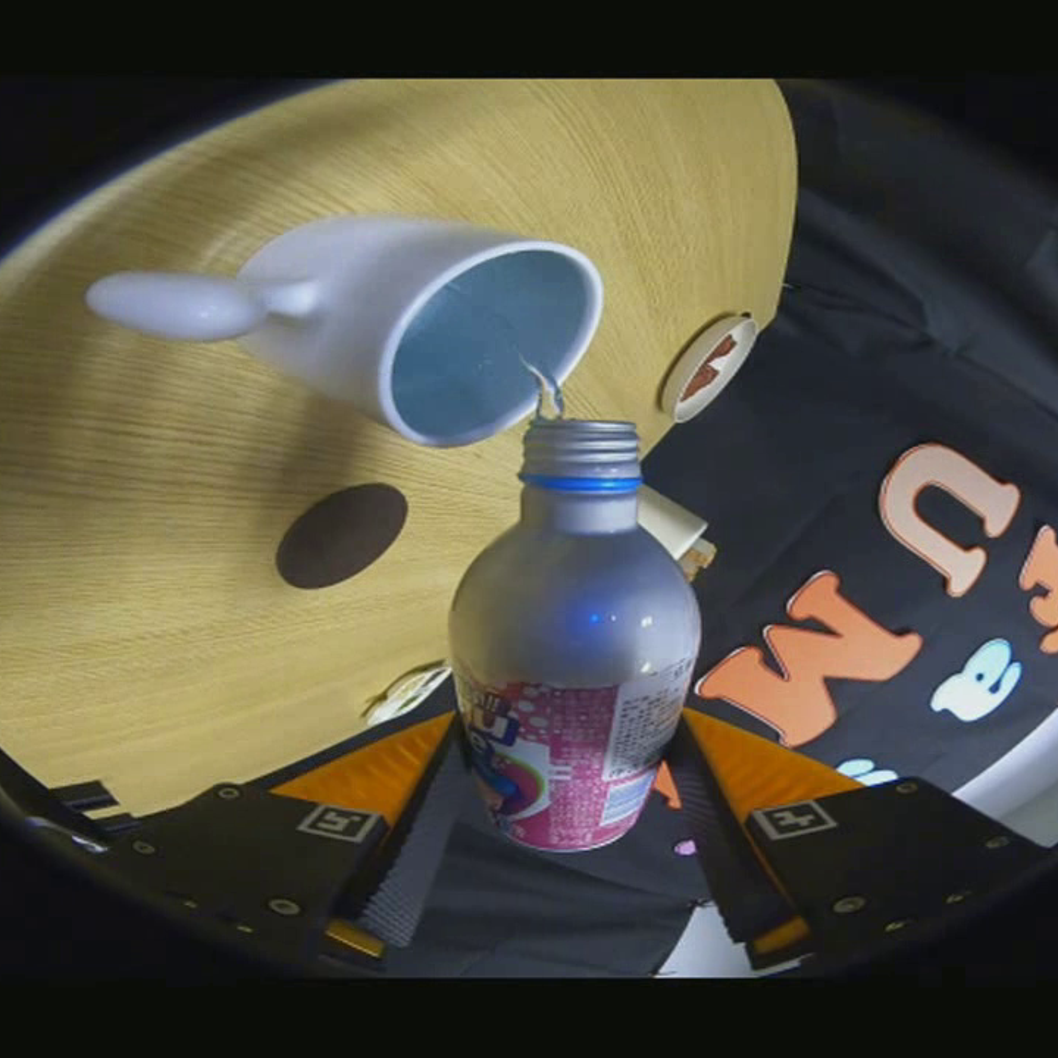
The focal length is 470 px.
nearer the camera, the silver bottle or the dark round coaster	the silver bottle
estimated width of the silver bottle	0.062m
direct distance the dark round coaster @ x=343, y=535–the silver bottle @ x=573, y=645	0.235m
